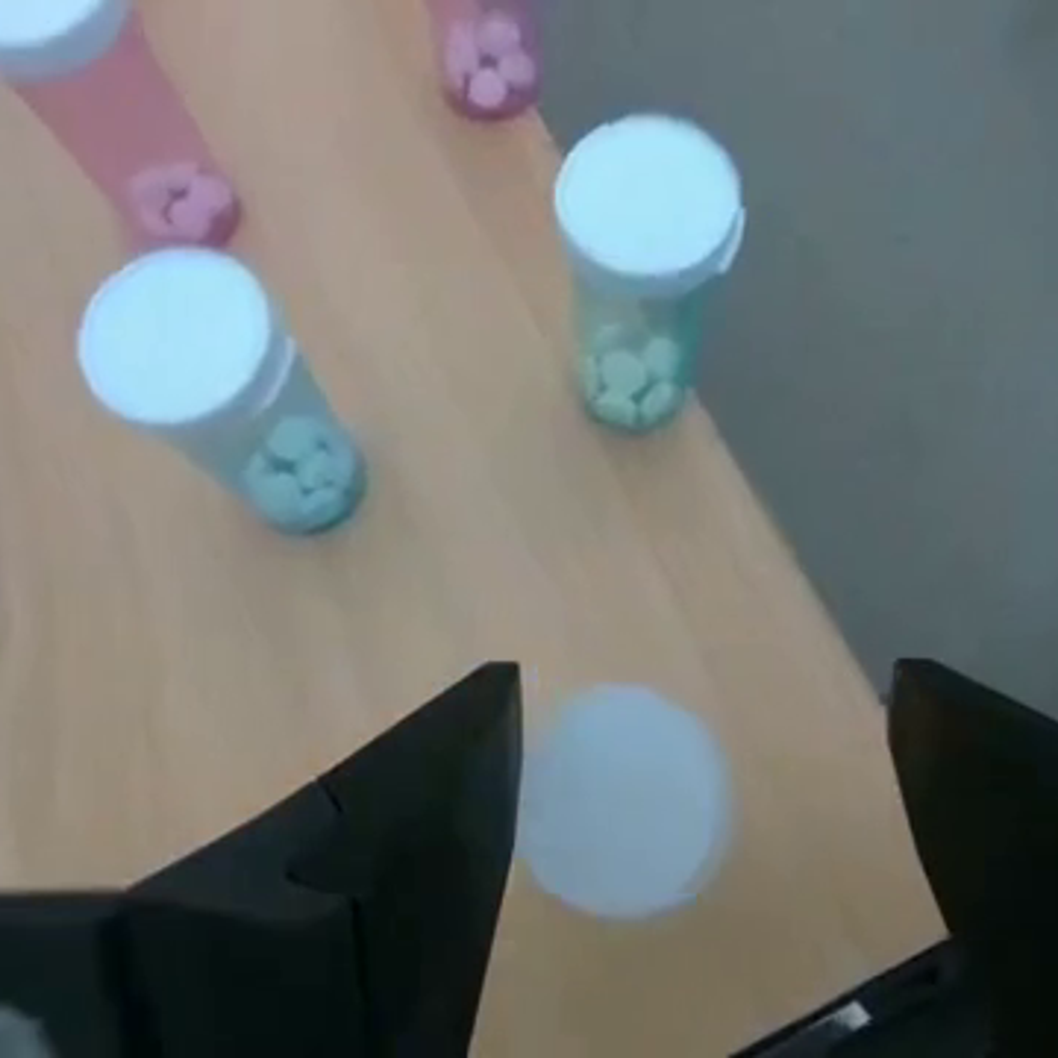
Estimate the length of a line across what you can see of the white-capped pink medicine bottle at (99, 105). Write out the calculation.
Actual size ≈ 2.1 cm
Edge pixels: (61, 139), (154, 58)
Size in the image = sqrt((154 - 61)^2 + (139 - 58)^2) = 123 px
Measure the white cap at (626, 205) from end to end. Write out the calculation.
Actual size ≈ 2.6 cm
Edge pixels: (556, 205), (742, 205)
Size in the image = 742 - 556 = 186 px
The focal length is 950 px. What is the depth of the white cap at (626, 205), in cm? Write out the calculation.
Depth = focal length * actual size / size in the image = 950 * 2.6 / 186 = 13.3 cm
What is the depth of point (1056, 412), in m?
1.236
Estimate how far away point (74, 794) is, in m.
0.169
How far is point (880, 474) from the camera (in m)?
1.209
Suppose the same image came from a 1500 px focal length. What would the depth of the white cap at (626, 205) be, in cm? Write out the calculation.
Depth = focal length * actual size / size in the image = 1500 * 2.6 / 186 = 21.0 cm
